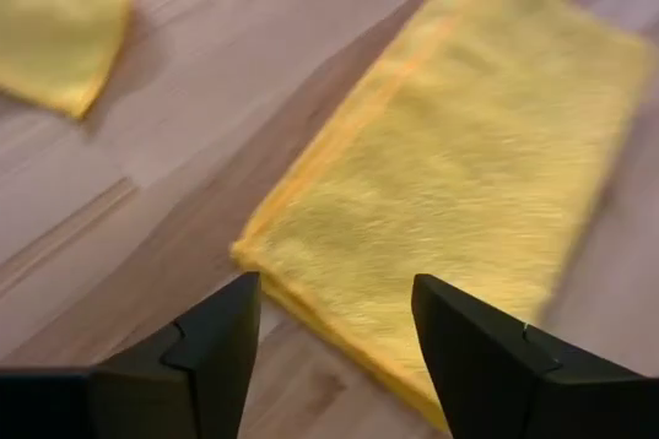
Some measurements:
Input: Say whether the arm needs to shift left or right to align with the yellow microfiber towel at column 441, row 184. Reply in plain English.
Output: Compared with the jaws, the yellow microfiber towel at column 441, row 184 is off to the right.
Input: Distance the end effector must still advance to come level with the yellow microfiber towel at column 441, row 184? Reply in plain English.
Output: Counting only the direction the gripper points, the yellow microfiber towel at column 441, row 184 is ahead of the jaw tips by 12.5 centimetres.
